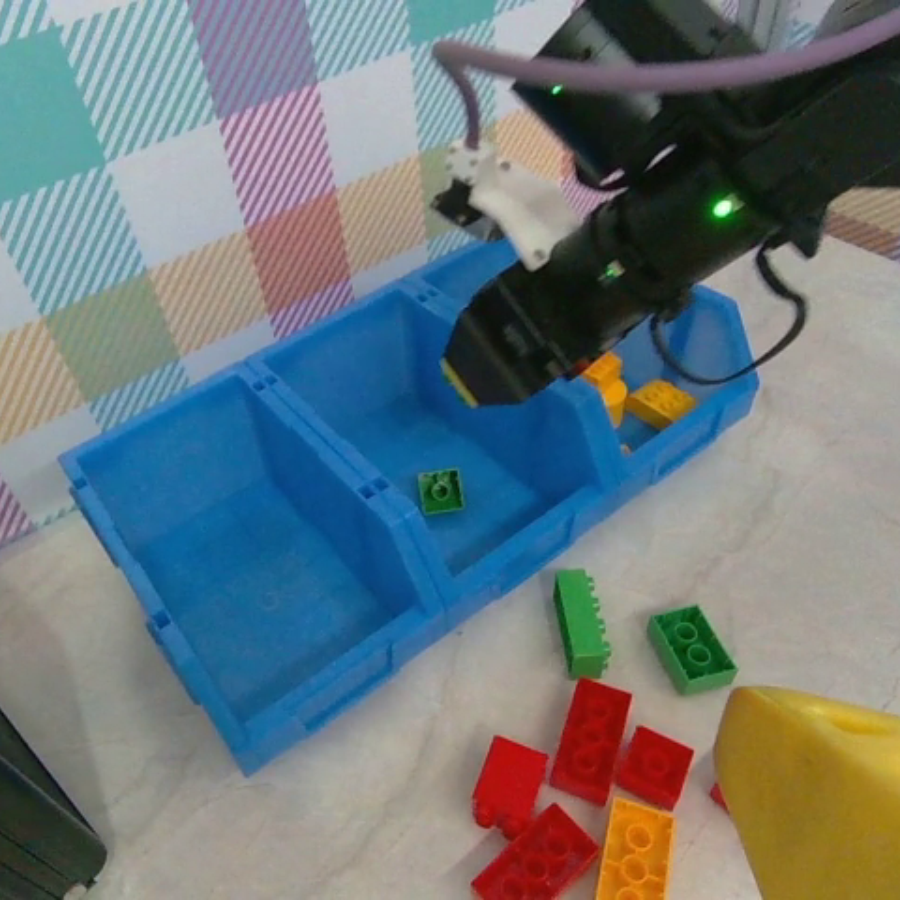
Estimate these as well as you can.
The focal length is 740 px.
**Question:** Is the tray located at (315,704) to the right or left of the gripper in the image?
**Answer:** left

**Question:** If the goal is clearance from the orange lego located at (636,854), is the correct sideways move for the gripper right or left?
**Answer:** left

**Question:** If we drive the gripper forward 80 mm, do the fingertips stop short of the point where they'd be even with the orange lego located at (636,854)? Answer yes or no.
**Answer:** yes

**Question:** If the tray located at (315,704) is your reference, is the orange lego located at (636,854) up or down in this image?
**Answer:** down

